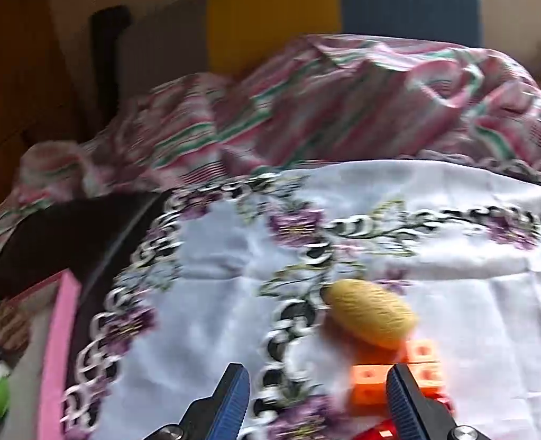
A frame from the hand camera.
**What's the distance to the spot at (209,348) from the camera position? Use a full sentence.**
The distance between the lens and the spot at (209,348) is 24.7 cm.

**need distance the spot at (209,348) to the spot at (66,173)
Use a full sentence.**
The spot at (209,348) and the spot at (66,173) sit about 65.1 cm from each other.

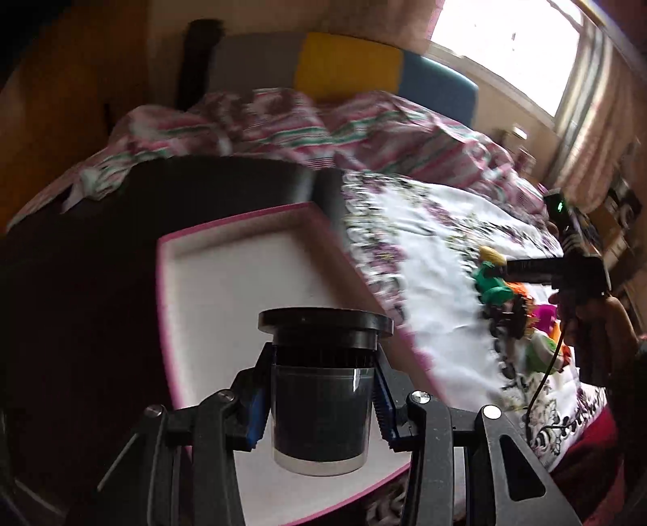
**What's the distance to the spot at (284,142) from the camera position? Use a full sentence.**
The distance between the lens and the spot at (284,142) is 55.0 cm.

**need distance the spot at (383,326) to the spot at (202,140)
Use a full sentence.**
The spot at (383,326) and the spot at (202,140) sit about 60.9 cm from each other.

